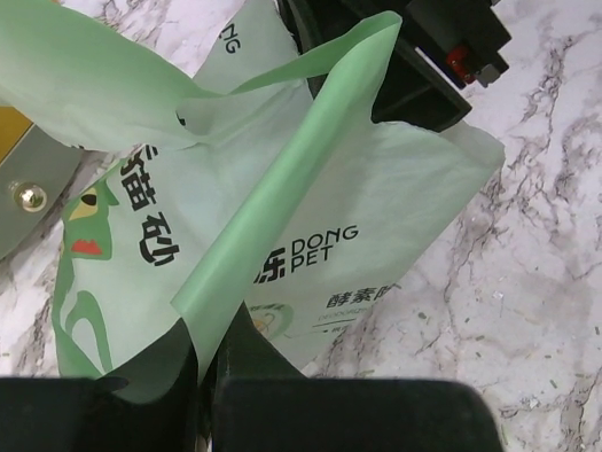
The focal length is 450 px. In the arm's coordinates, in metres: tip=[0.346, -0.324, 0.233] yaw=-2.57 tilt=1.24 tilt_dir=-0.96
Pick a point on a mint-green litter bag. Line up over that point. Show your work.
Mint-green litter bag: pixel (266, 195)
Spot straight below the gripper: (259, 364)
Error right in the picture ~ 0.019 m
Error up in the picture ~ 0.011 m
Picture right, in the arm's axes = (cos(yaw), sin(yaw)) = (cos(-2.57), sin(-2.57)) = (-0.841, -0.541)
Picture up, in the arm's axes = (-sin(yaw), cos(yaw)) = (0.541, -0.841)
Move = error right * picture right + error up * picture up = 0.019 * (-0.841, -0.541) + 0.011 * (0.541, -0.841) = (-0.010, -0.020) m
New position = tip + move = (0.346, -0.324) + (-0.010, -0.020) = (0.336, -0.344) m
Length of the move = sqrt((-0.010)**2 + (-0.020)**2) = 0.022 m
Already lined up (within 0.02 m)? 0.022 >= 0.02, so no
